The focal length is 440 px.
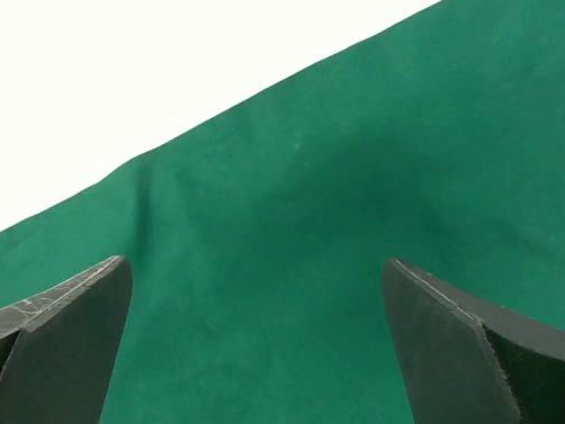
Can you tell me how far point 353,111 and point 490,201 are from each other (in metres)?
0.083

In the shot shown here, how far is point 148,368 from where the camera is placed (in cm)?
23.4

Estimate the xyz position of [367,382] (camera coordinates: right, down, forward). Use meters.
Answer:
(0.044, 0.089, 0.233)

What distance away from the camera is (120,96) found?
231 millimetres

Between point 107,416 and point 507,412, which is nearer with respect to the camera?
point 507,412

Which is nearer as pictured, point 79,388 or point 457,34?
point 79,388

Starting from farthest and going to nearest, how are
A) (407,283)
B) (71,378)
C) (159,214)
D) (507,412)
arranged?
(159,214) > (407,283) > (71,378) > (507,412)

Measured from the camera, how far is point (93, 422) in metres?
0.116

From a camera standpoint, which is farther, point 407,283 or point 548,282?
point 548,282

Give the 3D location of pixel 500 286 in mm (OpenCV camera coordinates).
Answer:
(110, 38, 231)

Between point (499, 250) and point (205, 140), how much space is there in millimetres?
160

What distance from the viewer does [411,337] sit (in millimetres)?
123

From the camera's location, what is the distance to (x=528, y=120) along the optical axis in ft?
0.751

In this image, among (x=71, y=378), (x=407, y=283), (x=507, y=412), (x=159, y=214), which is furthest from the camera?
(x=159, y=214)

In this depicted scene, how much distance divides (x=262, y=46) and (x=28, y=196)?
0.491 feet

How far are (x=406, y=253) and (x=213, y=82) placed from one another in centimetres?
13.4

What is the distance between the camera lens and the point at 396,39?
0.229 metres

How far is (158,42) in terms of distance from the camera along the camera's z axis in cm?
23.0

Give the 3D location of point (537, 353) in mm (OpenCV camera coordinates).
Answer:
(39, 21, 69)

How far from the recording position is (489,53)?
22.9 centimetres

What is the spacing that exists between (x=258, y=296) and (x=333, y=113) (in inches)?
4.03

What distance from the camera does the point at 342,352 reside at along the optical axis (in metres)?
0.232

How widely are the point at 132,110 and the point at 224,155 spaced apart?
56mm
